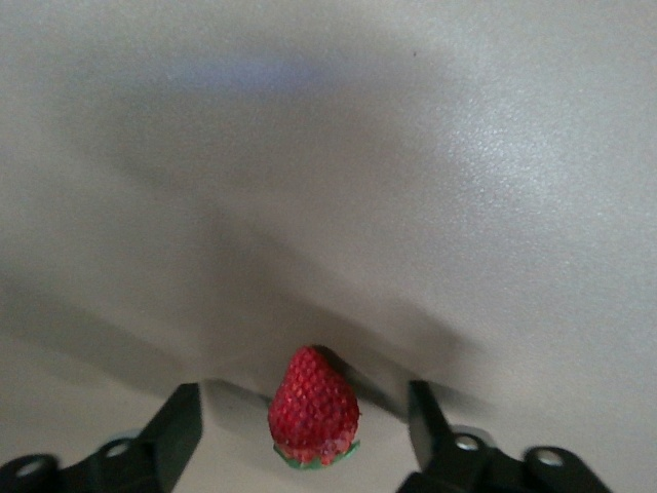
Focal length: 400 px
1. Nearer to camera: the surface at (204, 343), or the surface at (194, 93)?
That's the surface at (194, 93).
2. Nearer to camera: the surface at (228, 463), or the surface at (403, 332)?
That's the surface at (403, 332).
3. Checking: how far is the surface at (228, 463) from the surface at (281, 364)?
Somewhere around 2 inches.
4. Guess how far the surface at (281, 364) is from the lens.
Roughly 6 inches from the viewpoint.
